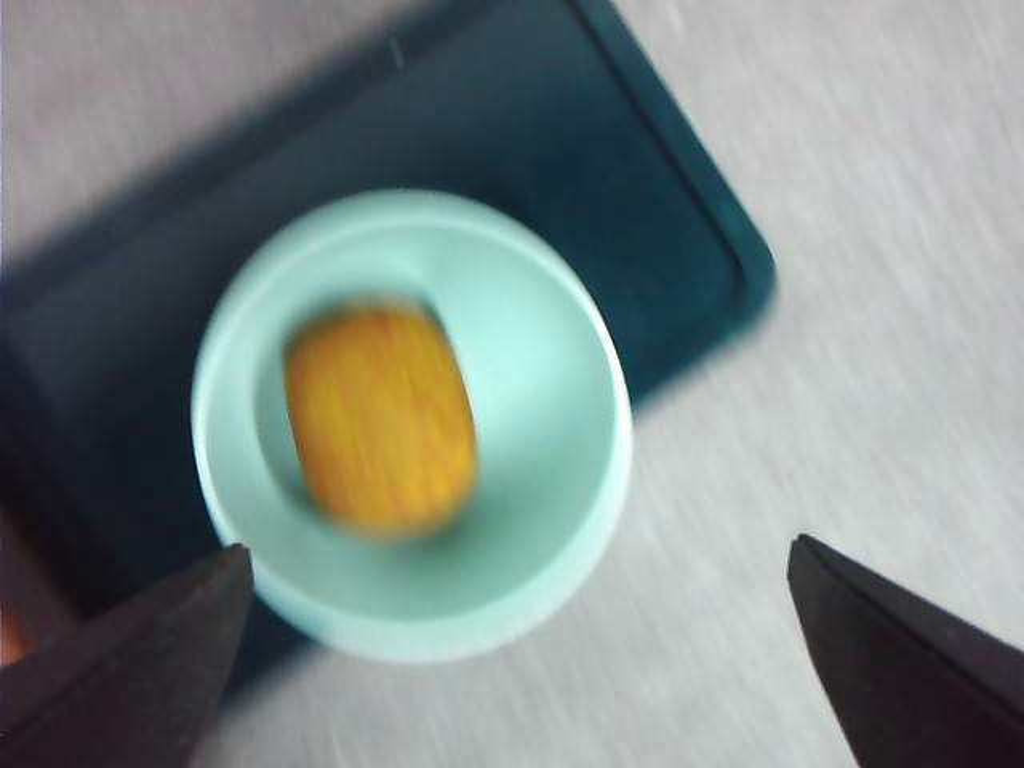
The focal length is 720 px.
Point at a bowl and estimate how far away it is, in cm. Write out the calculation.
Location: (445, 596)
Opposite edges: (202, 487), (618, 365)
Apparent span = sqrt((618 - 202)^2 + (487 - 365)^2) = 434 px
Physical span: about 12.3 cm
Distance = focal length * physical span / apparent span = 720 * 12.3 / 434 = 20.4 cm
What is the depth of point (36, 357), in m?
0.25
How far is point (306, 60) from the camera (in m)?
0.27
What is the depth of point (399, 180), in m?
0.27
